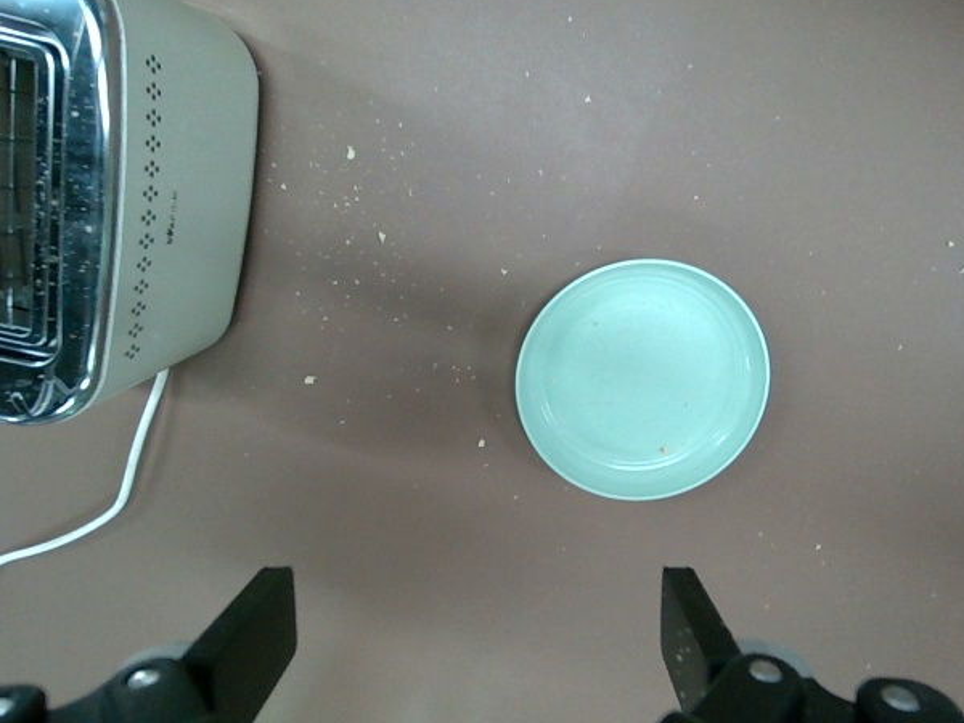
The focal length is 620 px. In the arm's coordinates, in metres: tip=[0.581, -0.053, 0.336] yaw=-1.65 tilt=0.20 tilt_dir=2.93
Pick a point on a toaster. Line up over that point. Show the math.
Toaster: at (130, 89)
Going straight down, the gripper lands at: (516, 301)
Error right in the image ≈ -0.181 m
Error up in the image ≈ 0.145 m
Image right, in the arm's axes = (cos(yaw), sin(yaw)) = (cos(-1.65), sin(-1.65)) = (-0.079, -0.997)
Image up, in the arm's axes = (-sin(yaw), cos(yaw)) = (0.997, -0.079)
Move = error right × image right + error up × image up = -0.181 × (-0.079, -0.997) + 0.145 × (0.997, -0.079) = (0.159, 0.169) m
Target = tip + move = (0.581, -0.053) + (0.159, 0.169) = (0.740, 0.116) m
Distance to move = √(0.159² + 0.169²) = 0.232 m
Lined up before the move (within 0.02 m)? 0.232 ≥ 0.02, so no
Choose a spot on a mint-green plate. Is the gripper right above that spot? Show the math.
Mint-green plate: at (645, 378)
Going straight down, the gripper lands at: (516, 301)
Error right in the image ≈ 0.103 m
Error up in the image ≈ -0.064 m
Image right, in the arm's axes = (cos(yaw), sin(yaw)) = (cos(-1.65), sin(-1.65)) = (-0.079, -0.997)
Image up, in the arm's axes = (-sin(yaw), cos(yaw)) = (0.997, -0.079)
Move = error right × image right + error up × image up = 0.103 × (-0.079, -0.997) + (-0.064) × (0.997, -0.079) = (-0.072, -0.098) m
Target = tip + move = (0.581, -0.053) + (-0.072, -0.098) = (0.509, -0.151) m
Distance to move = √((-0.072)² + (-0.098)²) = 0.122 m
Lined up (within 0.02 m)? 0.122 ≥ 0.02, so no
